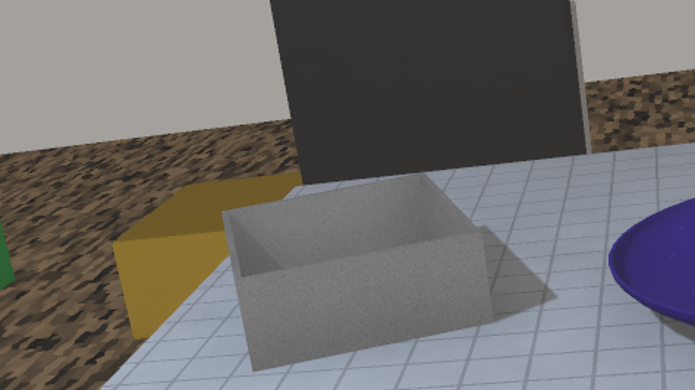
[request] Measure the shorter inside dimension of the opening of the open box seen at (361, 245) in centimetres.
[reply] 11.8 cm
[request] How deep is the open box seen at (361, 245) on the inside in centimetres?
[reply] 4.5 cm
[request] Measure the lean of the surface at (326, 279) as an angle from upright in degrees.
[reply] 0°
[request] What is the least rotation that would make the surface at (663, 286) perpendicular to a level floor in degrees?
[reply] 70°
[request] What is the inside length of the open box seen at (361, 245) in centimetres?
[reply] 14.3 cm
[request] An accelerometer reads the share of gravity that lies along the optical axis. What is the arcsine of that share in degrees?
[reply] 14°
